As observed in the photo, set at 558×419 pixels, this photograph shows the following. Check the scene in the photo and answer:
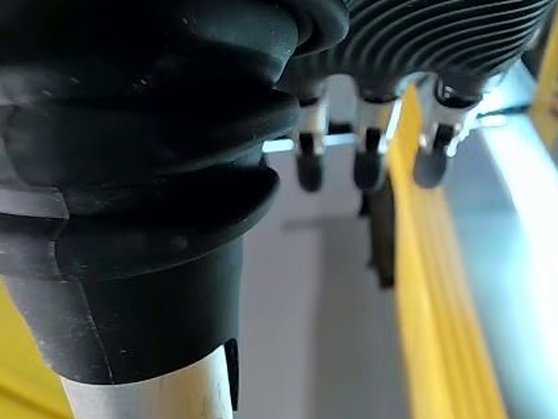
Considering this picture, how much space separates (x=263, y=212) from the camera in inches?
2.76

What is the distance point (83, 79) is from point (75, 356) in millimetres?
47

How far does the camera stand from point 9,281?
0.064 metres

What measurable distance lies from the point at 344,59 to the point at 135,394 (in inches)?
3.40

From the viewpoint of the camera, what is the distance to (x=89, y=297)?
6.3cm

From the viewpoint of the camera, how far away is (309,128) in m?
0.167

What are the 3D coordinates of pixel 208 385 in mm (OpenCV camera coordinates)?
(-14, 35, 79)

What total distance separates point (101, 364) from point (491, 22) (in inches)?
4.18

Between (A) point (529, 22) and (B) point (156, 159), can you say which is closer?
(B) point (156, 159)

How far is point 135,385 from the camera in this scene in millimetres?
72

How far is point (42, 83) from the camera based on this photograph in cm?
4.8

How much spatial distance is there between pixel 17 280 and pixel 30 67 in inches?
1.28

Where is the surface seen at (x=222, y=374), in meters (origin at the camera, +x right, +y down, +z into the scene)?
(-0.012, 0.034, 0.082)

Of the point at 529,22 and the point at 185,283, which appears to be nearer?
the point at 185,283

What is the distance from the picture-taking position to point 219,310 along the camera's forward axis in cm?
7.4

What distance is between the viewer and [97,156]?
0.050 meters

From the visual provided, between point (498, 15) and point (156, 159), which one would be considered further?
point (498, 15)

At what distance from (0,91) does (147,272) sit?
2.8 centimetres

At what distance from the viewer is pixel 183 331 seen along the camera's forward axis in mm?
70

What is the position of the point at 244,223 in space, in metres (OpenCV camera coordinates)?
(-0.005, 0.002, 0.066)

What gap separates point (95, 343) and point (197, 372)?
1.9cm
